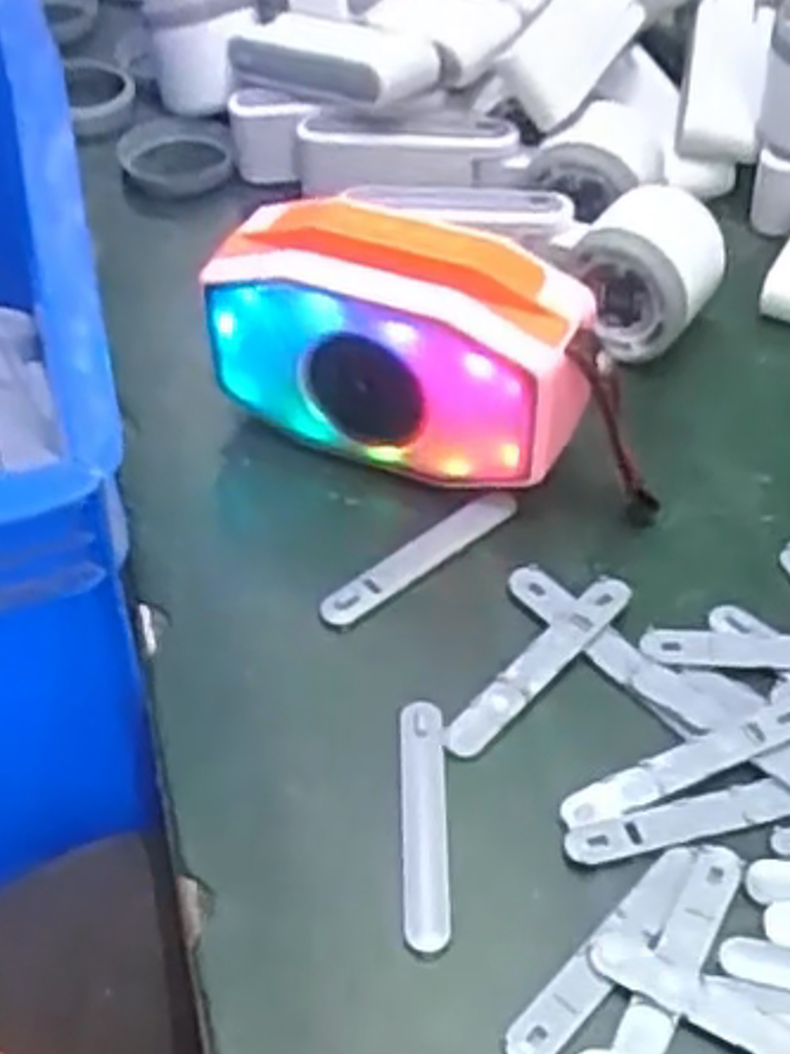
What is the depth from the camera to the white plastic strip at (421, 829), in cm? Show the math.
Edges: (421, 701), (427, 958)
Actual span across the line of sight ≈ 8.4 cm
Span in pixels = √((427 − 421)² + (958 − 701)²) = 257 px
Focal length ≈ 1400 px
Distance from the camera = focal length × actual span ÷ span in pixels = 1400 × 8.4 ÷ 257 = 45.8 cm
